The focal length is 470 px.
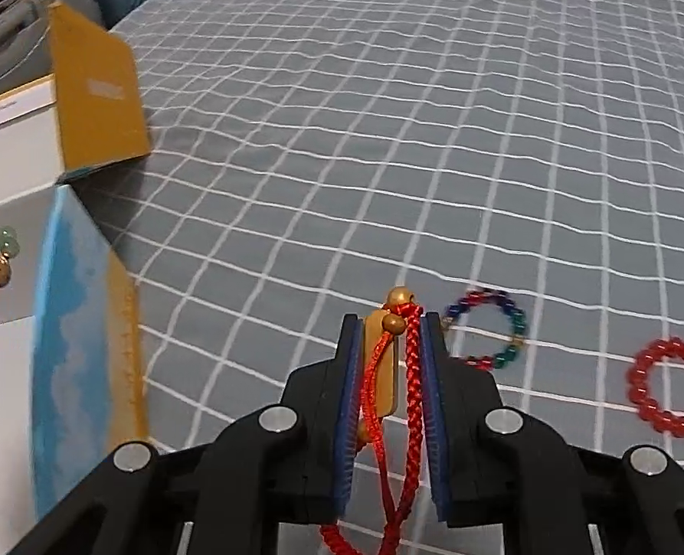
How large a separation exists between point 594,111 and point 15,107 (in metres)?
0.652

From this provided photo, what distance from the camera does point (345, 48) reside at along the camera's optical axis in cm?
55.7

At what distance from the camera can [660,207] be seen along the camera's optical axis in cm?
34.4

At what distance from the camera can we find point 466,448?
73mm

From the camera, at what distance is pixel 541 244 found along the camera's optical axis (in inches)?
13.32

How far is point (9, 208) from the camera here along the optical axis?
25.5 cm

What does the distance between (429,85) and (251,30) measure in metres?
0.311

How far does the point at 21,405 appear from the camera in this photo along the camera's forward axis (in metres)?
0.300

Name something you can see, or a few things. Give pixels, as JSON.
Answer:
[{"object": "braided red cord bracelet", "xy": [411, 384]}]

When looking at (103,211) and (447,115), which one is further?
(447,115)

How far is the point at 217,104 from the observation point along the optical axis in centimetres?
50.6

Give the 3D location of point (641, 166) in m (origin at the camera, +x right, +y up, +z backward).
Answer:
(0.286, 0.100, -0.378)

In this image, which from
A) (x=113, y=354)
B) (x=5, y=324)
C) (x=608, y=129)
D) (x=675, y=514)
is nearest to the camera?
(x=675, y=514)

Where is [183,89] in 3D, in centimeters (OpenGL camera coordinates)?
(-20.5, 22.9, -53.8)

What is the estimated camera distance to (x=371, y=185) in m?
0.399

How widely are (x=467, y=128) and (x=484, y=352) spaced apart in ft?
0.794

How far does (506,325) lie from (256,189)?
0.243 m

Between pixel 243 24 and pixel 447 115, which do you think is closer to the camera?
pixel 447 115
